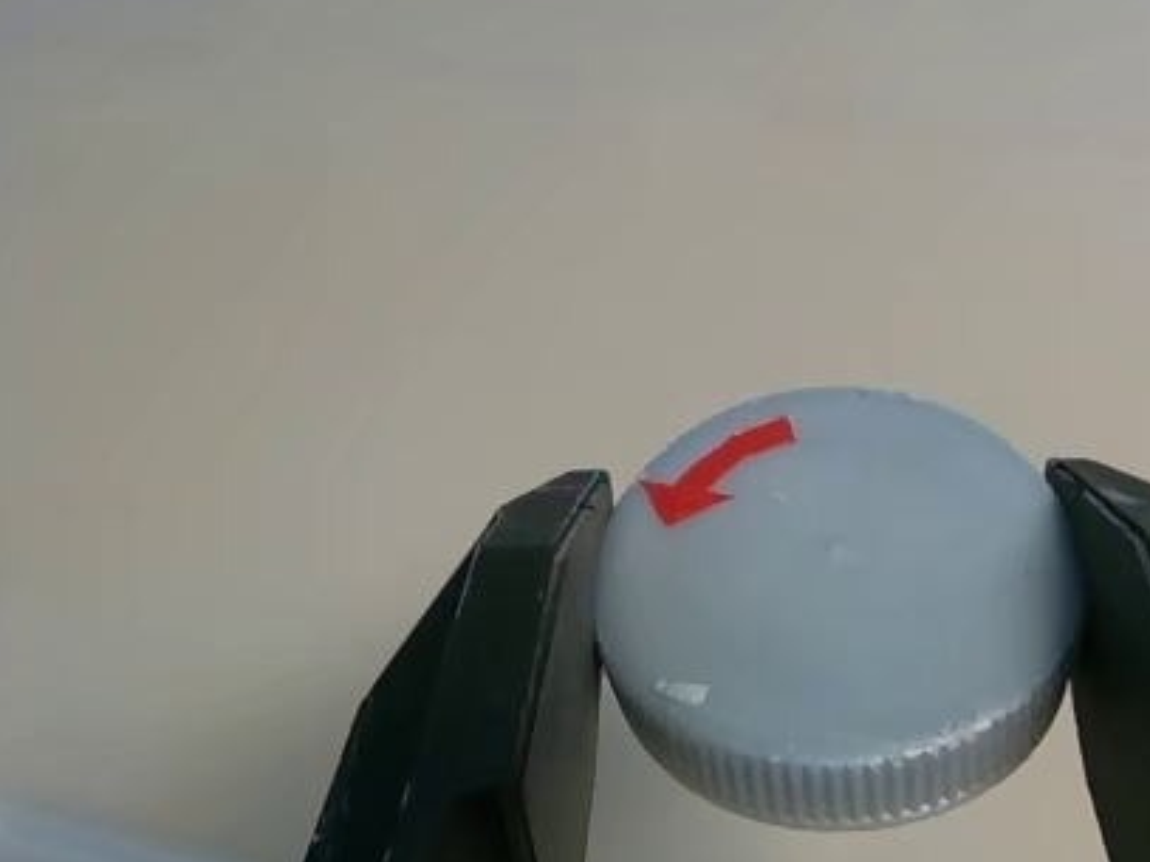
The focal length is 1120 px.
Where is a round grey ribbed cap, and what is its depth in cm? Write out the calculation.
Position in the image: (843, 609)
Edge pixels: (597, 607), (1080, 607)
Size in the image = 1080 - 597 = 483 px
Physical size ≈ 4.7 cm
Distance = focal length × physical size / size in the image = 1120 × 4.7 / 483 = 10.9 cm
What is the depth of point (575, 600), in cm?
10.5
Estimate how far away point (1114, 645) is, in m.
0.103
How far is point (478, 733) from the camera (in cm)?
8.3
